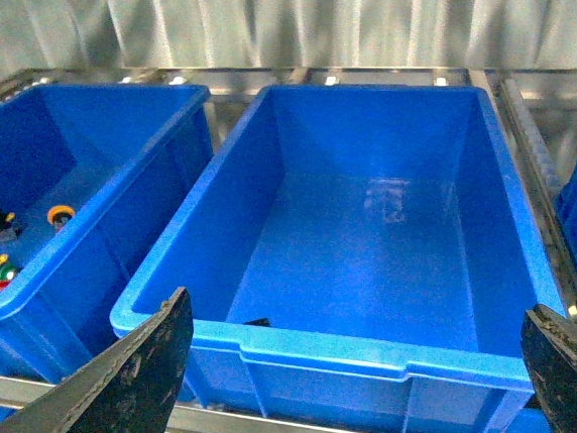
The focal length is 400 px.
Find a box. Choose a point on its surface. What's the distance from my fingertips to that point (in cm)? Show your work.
Where the fingertips would meet: pixel (354, 315), depth: about 10.0 cm
Box: pixel (334, 346), depth: about 28.8 cm
Ahead = object depth - fingertip depth = 28.8 - 10.0 = 18.8 cm
Right of the fingertips: about 0.0 cm
Down from the fingertips: about 6.5 cm
Distance = sqrt(ahead^2 + right^2 + down^2) = sqrt(18.8^2 + 0.0^2 + 6.5^2) = 19.9 cm
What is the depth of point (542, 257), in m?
0.342
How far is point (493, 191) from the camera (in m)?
0.492
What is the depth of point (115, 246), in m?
0.454
